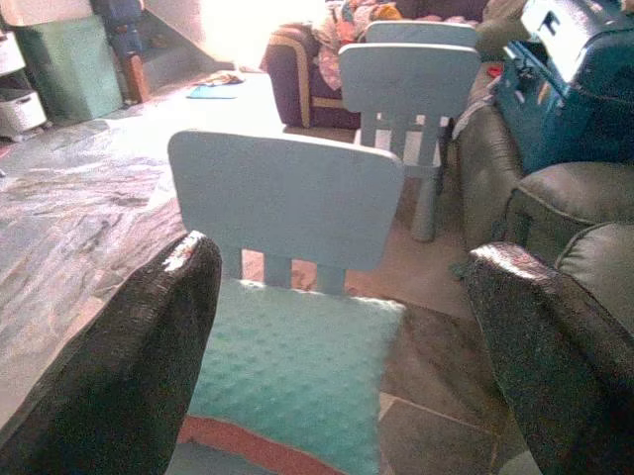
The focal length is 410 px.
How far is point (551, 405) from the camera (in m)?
0.071
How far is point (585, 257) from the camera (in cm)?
48.4
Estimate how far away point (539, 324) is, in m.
0.072
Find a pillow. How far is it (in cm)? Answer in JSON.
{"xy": [293, 371], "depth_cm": 48.6}
